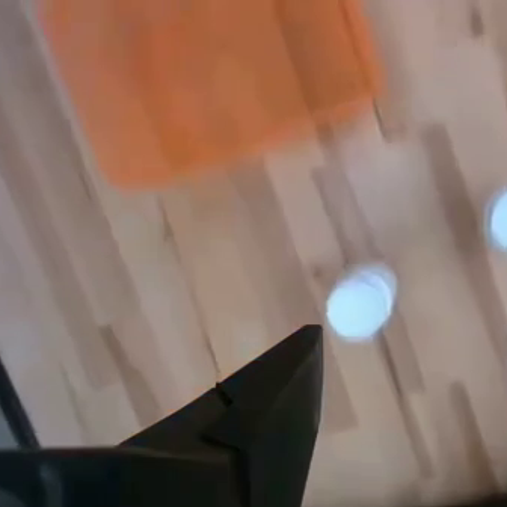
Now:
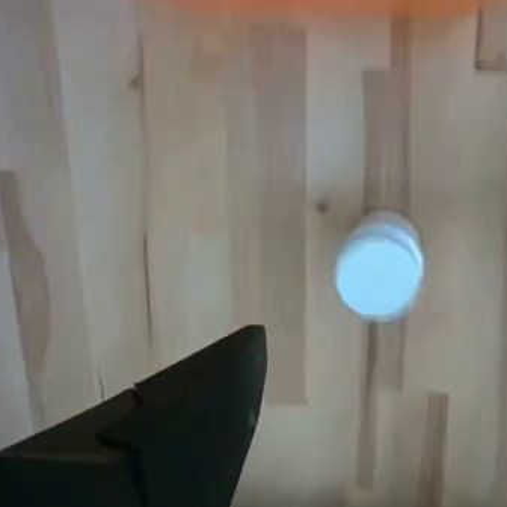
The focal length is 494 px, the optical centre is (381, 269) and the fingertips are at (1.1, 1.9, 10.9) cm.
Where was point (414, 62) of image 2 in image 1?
[341, 154]
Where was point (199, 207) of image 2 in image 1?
[235, 302]
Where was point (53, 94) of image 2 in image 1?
[118, 262]
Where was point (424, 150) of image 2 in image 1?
[372, 209]
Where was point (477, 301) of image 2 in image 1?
[454, 302]
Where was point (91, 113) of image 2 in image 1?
[145, 266]
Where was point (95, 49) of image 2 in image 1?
[136, 223]
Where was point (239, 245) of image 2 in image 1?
[269, 320]
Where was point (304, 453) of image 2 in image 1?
[370, 464]
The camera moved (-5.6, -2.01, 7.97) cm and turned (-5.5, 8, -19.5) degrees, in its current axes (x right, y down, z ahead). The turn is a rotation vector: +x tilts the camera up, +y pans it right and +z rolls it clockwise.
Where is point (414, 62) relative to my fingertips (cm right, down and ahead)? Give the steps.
Same point in image 1: (341, 154)
Lens distortion: small
Without the rotation = (341, 154) rotated by (5.5, -8, 19.5) degrees = (321, 82)
Parallax in x = 321 - 414 = -93 px
Pixels from centre = 321 - 381 = -60 px
Depth = (focal length * move right - pixels from centre * move ahead) / parallax = (494 * (-5.6) - (-60) * 7.97) / (-93) = (-2766.4 - (-478.2)) / (-93) = -2288.2 / (-93) = 24.6 cm
Right of the camera = (x - centre x) * depth / focal length = (414 - 381) * 24.6 / 494 = 1.6 cm
Down from the camera = (y - centre y) * depth / focal length = (62 - 269) * 24.6 / 494 = -10.3 cm
Offset = (right, down, depth) - fingertips = (1.6, -10.3, 24.6) - (1.1, 1.9, 10.9) = (0.5, -12.2, 13.7) cm
Between the fingers? no
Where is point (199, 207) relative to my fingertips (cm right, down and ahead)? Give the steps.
Same point in image 1: (235, 302)
Lens distortion: small
Without the rotation = (235, 302) rotated by (5.5, -8, 19.5) degrees = (162, 190)
Parallax in x = 162 - 199 = -37 px
Pixels from centre = 162 - 381 = -219 px
Depth = (focal length * move right - pixels from centre * move ahead) / parallax = (494 * (-5.6) - (-219) * 7.97) / (-37) = (-2766.4 - (-1745.43)) / (-37) = -1020.97 / (-37) = 27.6 cm
Right of the camera = (x - centre x) * depth / focal length = (199 - 381) * 27.6 / 494 = -10.2 cm
Down from the camera = (y - centre y) * depth / focal length = (207 - 269) * 27.6 / 494 = -3.5 cm
Offset = (right, down, depth) - fingertips = (-10.2, -3.5, 27.6) - (1.1, 1.9, 10.9) = (-11.3, -5.4, 16.7) cm
Between the fingers? no
